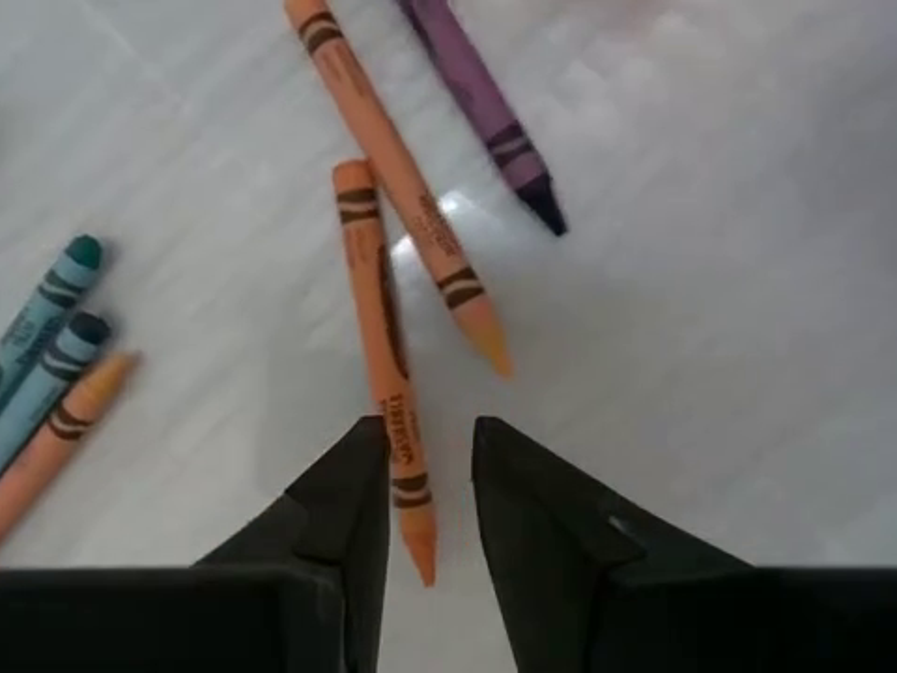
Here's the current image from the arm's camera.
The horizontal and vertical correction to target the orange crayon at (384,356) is 0.8 cm left and 1.1 cm up.
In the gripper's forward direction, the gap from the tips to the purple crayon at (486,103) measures 3.3 cm.
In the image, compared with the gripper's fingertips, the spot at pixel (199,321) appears higher.
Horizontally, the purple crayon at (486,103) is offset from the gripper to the right.
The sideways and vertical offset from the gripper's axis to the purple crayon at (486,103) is 1.2 cm right and 5.9 cm up.
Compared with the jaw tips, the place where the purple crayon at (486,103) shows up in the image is higher.
